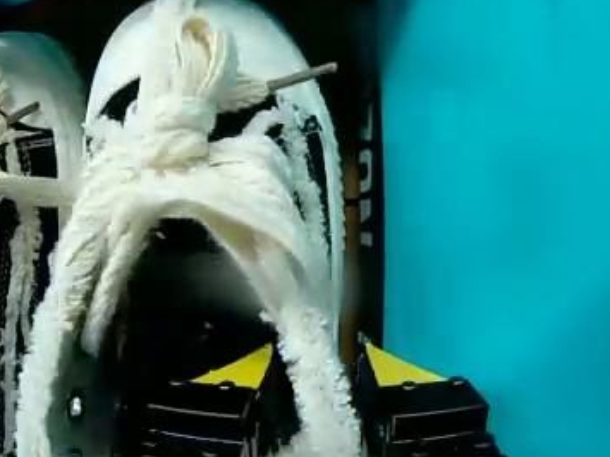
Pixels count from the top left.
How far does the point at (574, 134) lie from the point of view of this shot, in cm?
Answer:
5.8 centimetres
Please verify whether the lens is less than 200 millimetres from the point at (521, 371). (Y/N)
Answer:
Y
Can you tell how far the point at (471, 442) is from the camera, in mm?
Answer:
65 millimetres
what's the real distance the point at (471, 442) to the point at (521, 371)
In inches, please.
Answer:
0.9 inches
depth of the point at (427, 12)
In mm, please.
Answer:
109 millimetres
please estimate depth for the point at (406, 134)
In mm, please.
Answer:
131 millimetres
